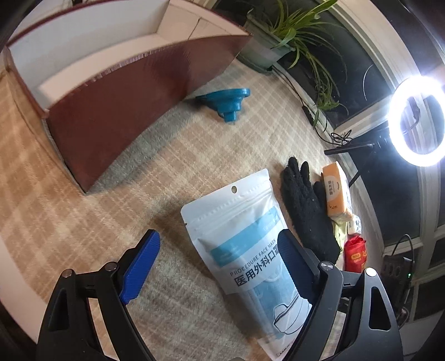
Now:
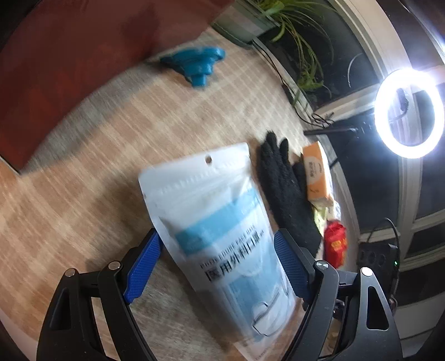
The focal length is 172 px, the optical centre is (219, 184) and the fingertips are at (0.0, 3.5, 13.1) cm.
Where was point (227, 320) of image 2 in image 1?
[252, 318]
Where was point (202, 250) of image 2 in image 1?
[232, 261]
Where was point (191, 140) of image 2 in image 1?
[227, 169]
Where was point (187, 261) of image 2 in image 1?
[220, 270]
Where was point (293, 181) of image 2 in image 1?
[314, 199]
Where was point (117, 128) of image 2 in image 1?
[169, 160]
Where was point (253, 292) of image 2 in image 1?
[274, 295]
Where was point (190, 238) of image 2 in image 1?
[223, 253]
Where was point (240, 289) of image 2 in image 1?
[262, 292]
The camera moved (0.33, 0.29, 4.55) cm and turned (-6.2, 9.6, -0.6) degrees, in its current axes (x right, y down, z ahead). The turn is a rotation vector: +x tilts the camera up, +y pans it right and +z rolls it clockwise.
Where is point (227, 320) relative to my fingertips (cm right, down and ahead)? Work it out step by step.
Same point in image 1: (252, 318)
Lens distortion: large, but it mostly cancels out here
Corrected for the turn = (252, 318) rotated by (6.2, -9.6, 0.6) degrees = (220, 289)
Parallax in y = 289 - 320 = -31 px
Pixels from centre = 289 - 184 = 105 px
Depth = (focal length * move down - pixels from centre * move ahead) / parallax = (172 * 0.29 - 105 * 4.55) / (-31) = (49.88 - 477.75) / (-31) = -427.87 / (-31) = 13.8 cm
Right of the camera: about 0.9 cm
Down from the camera: about 14.3 cm
Offset = (right, down, depth) - fingertips = (0.9, 14.3, 13.8) - (0.0, 3.5, 13.1) = (0.9, 10.8, 0.7) cm
Between the fingers? no
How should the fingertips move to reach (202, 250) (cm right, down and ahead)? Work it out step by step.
Same point in image 1: (232, 261)
Lens distortion: too large to triangulate
Depth by eye: about 12.9 cm
Right of the camera: about -1.3 cm
Down from the camera: about 5.3 cm
Offset = (right, down, depth) - fingertips = (-1.3, 5.3, 12.9) - (0.0, 3.5, 13.1) = (-1.3, 1.8, -0.2) cm
Between the fingers? maybe
